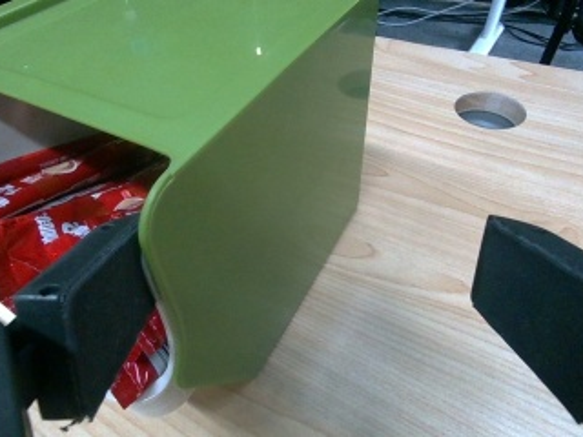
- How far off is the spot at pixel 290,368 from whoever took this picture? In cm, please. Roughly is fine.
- 18 cm
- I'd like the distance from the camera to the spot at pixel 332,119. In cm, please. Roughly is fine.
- 15 cm
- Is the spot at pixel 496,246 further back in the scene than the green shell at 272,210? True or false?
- false
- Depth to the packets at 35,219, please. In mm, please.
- 141 mm
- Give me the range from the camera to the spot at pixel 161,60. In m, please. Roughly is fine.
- 0.12 m
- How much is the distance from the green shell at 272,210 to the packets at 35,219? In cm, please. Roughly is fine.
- 9 cm
